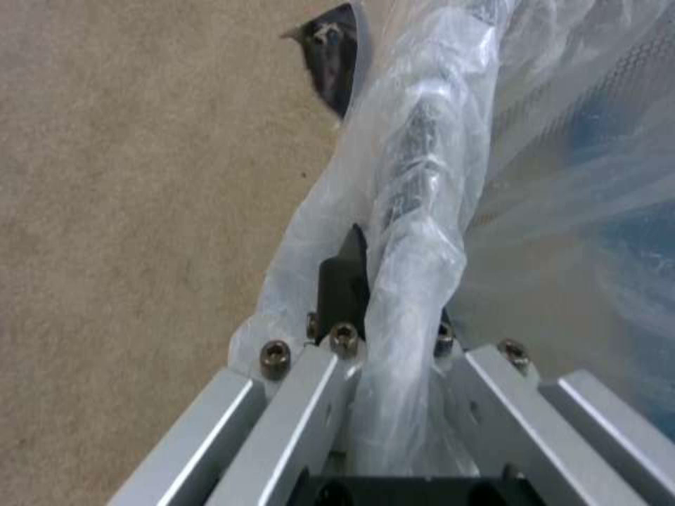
Question: What's the camera depth reading for the spot at pixel (31, 315)?
Answer: 0.388 m.

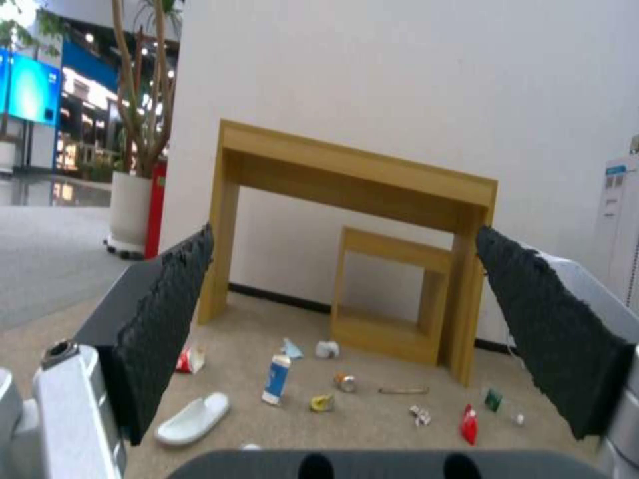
Question: What's the camera depth reading for the spot at pixel (329, 103)?
Answer: 2.125 m.

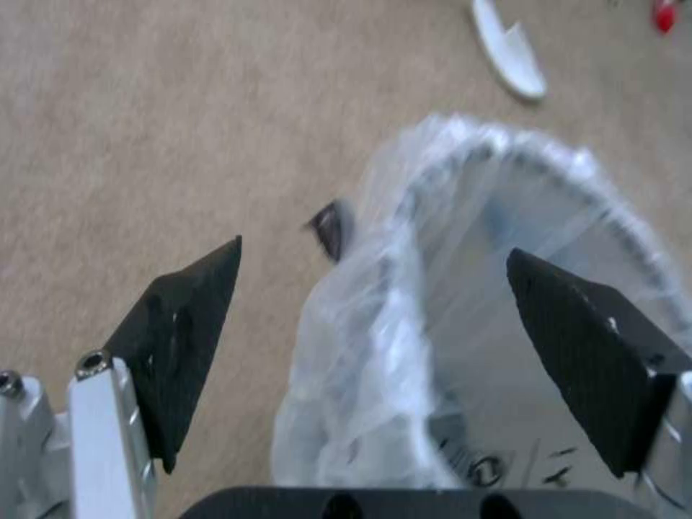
Question: What's the camera depth reading for the spot at pixel (270, 303)?
Answer: 0.446 m.

